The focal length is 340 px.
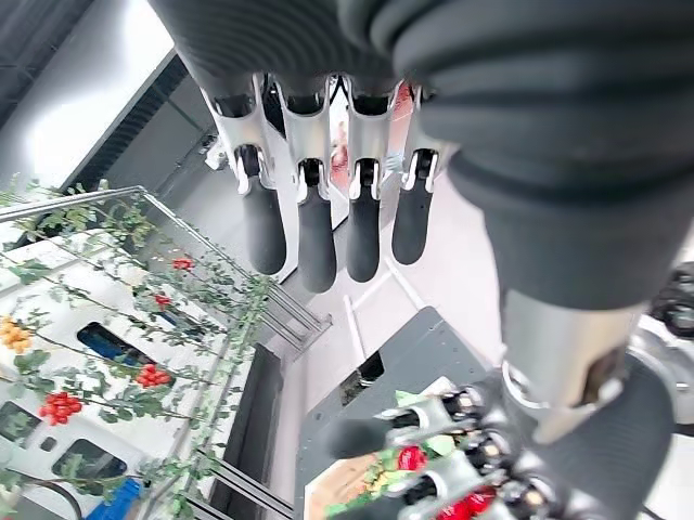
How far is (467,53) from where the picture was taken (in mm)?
54

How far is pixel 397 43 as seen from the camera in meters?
0.060

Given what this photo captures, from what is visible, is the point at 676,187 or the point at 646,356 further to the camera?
the point at 646,356

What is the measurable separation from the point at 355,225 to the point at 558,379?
0.104m

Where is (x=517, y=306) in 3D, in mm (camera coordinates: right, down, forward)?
(38, 6, 79)

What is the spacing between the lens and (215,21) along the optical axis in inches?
2.80

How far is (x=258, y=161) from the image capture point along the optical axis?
0.126 metres

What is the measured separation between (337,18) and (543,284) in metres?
0.072

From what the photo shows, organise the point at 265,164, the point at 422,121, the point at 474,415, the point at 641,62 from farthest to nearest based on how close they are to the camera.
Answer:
the point at 474,415, the point at 265,164, the point at 422,121, the point at 641,62

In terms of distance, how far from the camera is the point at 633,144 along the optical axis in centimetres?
4.6

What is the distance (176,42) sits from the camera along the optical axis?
0.081 m

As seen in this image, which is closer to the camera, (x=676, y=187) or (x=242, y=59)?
(x=676, y=187)

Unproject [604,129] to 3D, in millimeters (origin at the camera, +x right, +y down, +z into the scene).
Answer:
(34, -21, 47)

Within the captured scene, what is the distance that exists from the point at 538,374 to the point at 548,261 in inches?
1.48

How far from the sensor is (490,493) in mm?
184

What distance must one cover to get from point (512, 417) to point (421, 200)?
8.9cm

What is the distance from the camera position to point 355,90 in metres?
0.105

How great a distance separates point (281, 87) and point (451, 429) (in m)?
0.211

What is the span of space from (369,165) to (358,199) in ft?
0.053

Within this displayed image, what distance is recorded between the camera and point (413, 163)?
13.2cm

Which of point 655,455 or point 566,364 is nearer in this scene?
point 566,364

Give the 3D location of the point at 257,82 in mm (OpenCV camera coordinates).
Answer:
(-29, -59, 103)

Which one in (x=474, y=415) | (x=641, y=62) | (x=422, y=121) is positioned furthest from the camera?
(x=474, y=415)
